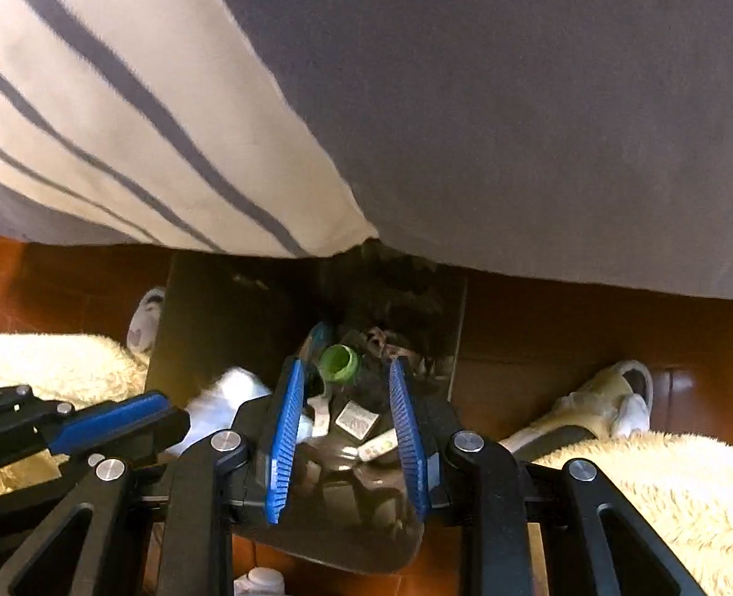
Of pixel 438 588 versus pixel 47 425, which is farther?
pixel 438 588

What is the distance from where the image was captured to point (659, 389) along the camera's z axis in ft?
1.163

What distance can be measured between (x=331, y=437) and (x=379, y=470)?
0.209ft

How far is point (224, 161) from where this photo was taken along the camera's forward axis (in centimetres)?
11.7

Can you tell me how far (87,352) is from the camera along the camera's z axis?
0.300 metres

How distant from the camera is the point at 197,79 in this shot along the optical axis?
7.8 cm

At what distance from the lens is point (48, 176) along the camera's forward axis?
5.24 inches

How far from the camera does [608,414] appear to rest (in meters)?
0.310

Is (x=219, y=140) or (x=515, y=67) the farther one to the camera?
(x=219, y=140)

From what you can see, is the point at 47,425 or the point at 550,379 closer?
the point at 47,425

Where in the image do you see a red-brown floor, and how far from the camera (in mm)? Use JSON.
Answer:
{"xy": [624, 316], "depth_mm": 378}

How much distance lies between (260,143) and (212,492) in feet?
0.308

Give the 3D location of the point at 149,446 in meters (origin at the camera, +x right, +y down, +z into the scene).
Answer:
(-0.084, 0.059, 0.126)

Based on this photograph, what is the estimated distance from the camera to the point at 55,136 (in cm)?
10.1

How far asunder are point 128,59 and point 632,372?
1.566ft

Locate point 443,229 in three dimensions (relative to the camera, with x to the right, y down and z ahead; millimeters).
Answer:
(31, -27, 154)

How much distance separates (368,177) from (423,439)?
0.269ft

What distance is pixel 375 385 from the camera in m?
0.403
